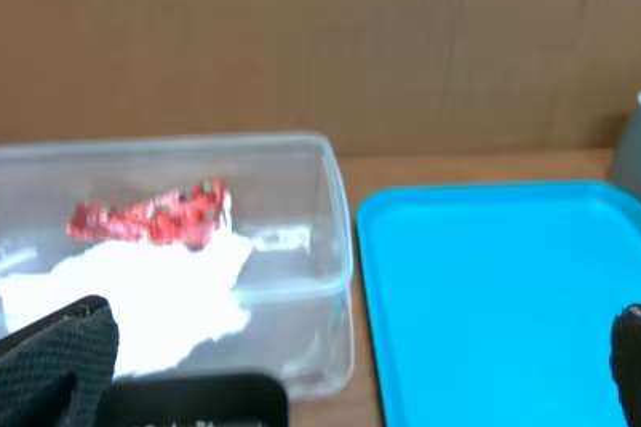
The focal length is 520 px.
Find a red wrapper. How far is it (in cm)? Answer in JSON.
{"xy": [179, 215], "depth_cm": 46.5}
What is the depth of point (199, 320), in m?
0.316
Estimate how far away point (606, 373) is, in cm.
38.7
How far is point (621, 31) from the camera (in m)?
0.600
